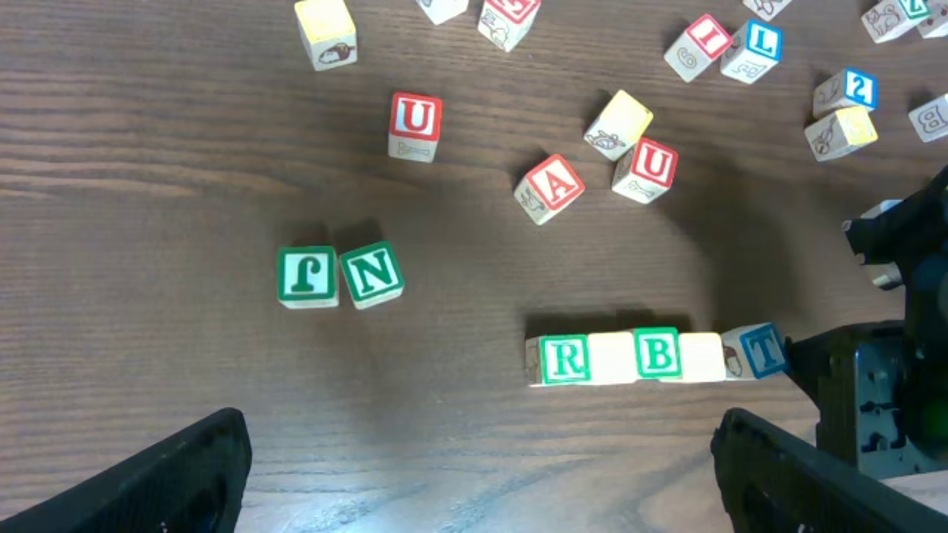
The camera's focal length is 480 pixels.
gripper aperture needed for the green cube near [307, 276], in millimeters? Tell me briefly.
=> The green cube near [307, 276] measures 31 millimeters across.
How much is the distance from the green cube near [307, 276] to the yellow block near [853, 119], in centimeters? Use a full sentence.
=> The vector from the green cube near [307, 276] to the yellow block near [853, 119] has a length of 40.9 centimeters.
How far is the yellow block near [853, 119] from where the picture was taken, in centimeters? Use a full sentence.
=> The estimated depth of the yellow block near [853, 119] from the camera is 36.2 centimeters.
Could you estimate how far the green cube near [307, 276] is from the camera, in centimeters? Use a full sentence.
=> From the lens, the green cube near [307, 276] is about 26.2 centimeters away.
